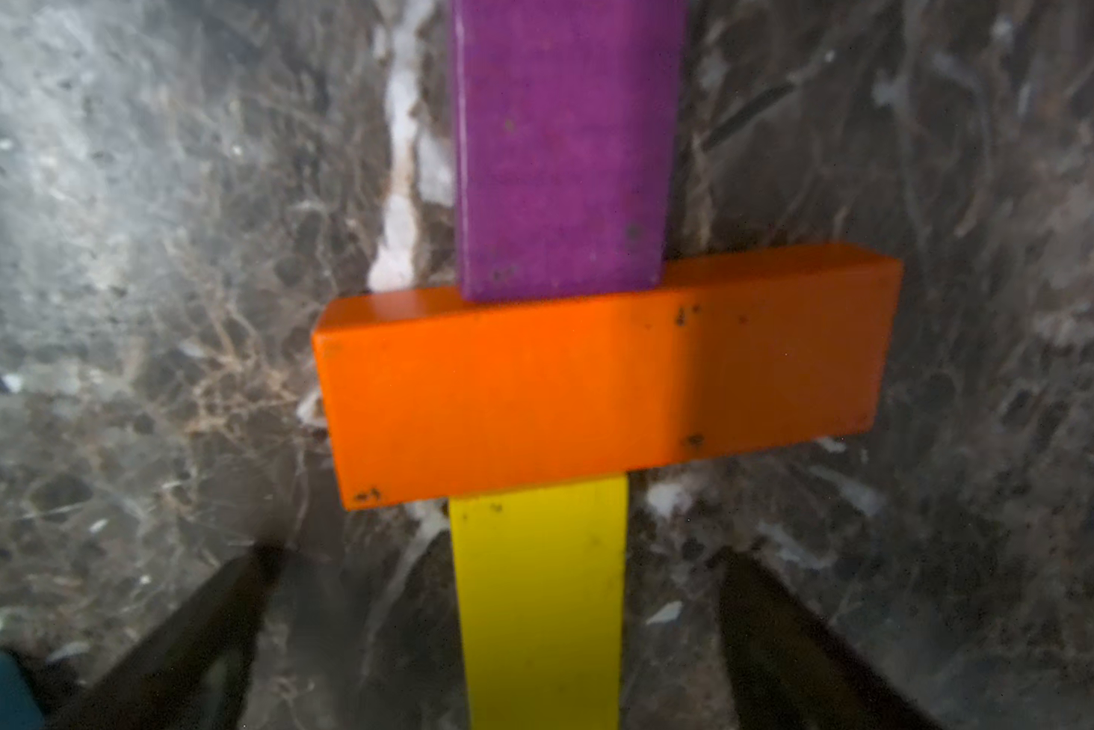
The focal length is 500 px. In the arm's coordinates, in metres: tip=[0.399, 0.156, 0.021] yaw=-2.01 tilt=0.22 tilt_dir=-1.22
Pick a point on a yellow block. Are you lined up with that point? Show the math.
Yellow block: at (537, 603)
Going straight down, the gripper lands at: (483, 583)
Error right in the picture ≈ 0.009 m
Error up in the picture ≈ 0.003 m
Picture right, in the arm's axes = (cos(yaw), sin(yaw)) = (cos(-2.01), sin(-2.01)) = (-0.425, -0.905)
Picture up, in the arm's axes = (-sin(yaw), cos(yaw)) = (0.905, -0.425)
Move = error right * picture right + error up * picture up = 0.009 * (-0.425, -0.905) + 0.003 * (0.905, -0.425) = (-0.001, -0.009) m
Goal = tip + move = (0.399, 0.156) + (-0.001, -0.009) = (0.398, 0.147) m
Distance to move = sqrt((-0.001)^2 + (-0.009)^2) = 0.009 m
Lined up (within 0.02 m)? 0.009 < 0.02, so yes
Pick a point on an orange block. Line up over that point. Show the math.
Orange block: at (608, 372)
Going straight down, the gripper lands at: (483, 583)
Error right in the picture ≈ 0.018 m
Error up in the picture ≈ 0.045 m
Picture right, in the arm's axes = (cos(yaw), sin(yaw)) = (cos(-2.01), sin(-2.01)) = (-0.425, -0.905)
Picture up, in the arm's axes = (-sin(yaw), cos(yaw)) = (0.905, -0.425)
Move = error right * picture right + error up * picture up = 0.018 * (-0.425, -0.905) + 0.045 * (0.905, -0.425) = (0.033, -0.035) m
Goal = tip + move = (0.399, 0.156) + (0.033, -0.035) = (0.432, 0.121) m
Distance to move = sqrt(0.033^2 + (-0.035)^2) = 0.048 m
Lined up already (within 0.02 m)? 0.048 >= 0.02, so no
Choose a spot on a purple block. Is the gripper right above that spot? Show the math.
Purple block: at (563, 69)
Going straight down, the gripper lands at: (483, 583)
Error right in the picture ≈ 0.008 m
Error up in the picture ≈ 0.083 m
Picture right, in the arm's axes = (cos(yaw), sin(yaw)) = (cos(-2.01), sin(-2.01)) = (-0.425, -0.905)
Picture up, in the arm's axes = (-sin(yaw), cos(yaw)) = (0.905, -0.425)
Move = error right * picture right + error up * picture up = 0.008 * (-0.425, -0.905) + 0.083 * (0.905, -0.425) = (0.072, -0.043) m
Goal = tip + move = (0.399, 0.156) + (0.072, -0.043) = (0.471, 0.113) m
Distance to move = sqrt(0.072^2 + (-0.043)^2) = 0.084 m
Lined up (within 0.02 m)? 0.084 >= 0.02, so no
